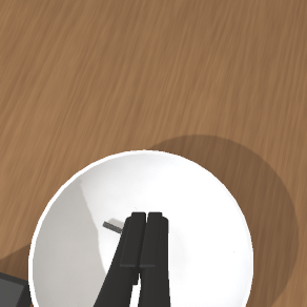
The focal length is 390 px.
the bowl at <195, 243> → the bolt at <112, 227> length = 7.0 centimeters
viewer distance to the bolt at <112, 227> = 32.9 centimeters
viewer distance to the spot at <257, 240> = 33.6 centimeters
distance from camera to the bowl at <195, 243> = 33.1 centimeters
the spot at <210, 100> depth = 37.5 centimeters
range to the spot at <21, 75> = 38.2 centimeters
